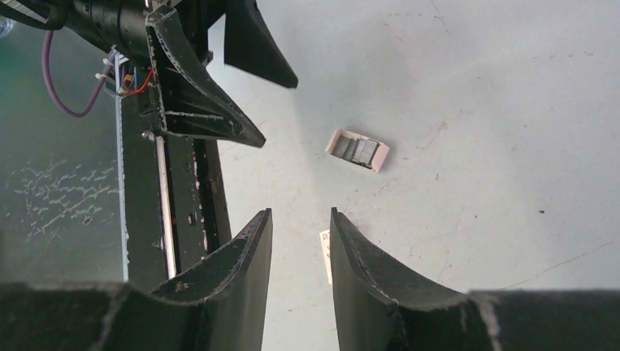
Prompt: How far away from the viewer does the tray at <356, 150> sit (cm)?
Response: 39

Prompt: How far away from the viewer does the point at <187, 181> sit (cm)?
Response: 46

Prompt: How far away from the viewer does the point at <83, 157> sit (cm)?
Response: 53

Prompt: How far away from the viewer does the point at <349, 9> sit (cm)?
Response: 45

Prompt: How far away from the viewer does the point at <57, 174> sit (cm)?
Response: 54

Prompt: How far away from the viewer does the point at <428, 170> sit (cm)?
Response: 37

